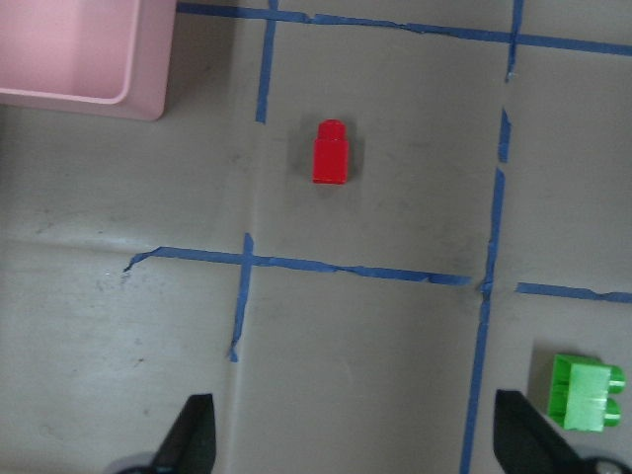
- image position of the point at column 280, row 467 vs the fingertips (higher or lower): lower
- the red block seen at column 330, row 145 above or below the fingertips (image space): above
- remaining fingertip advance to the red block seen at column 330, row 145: 26.9 cm
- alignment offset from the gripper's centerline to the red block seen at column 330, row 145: left by 0.2 cm, up by 11.1 cm
